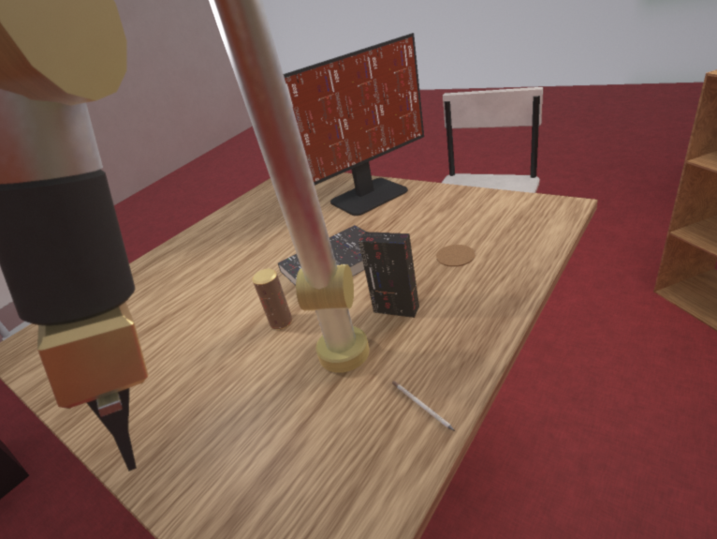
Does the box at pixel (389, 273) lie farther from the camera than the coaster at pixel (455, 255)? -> No.
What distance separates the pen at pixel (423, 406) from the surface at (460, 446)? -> 0.1 m.
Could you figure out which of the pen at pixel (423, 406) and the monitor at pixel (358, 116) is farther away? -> The monitor.
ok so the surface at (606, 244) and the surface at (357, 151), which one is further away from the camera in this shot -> The surface at (606, 244).
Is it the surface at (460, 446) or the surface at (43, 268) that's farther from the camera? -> The surface at (460, 446).
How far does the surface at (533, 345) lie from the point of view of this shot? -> 1.8 m.
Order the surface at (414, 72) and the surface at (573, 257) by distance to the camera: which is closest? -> The surface at (414, 72).
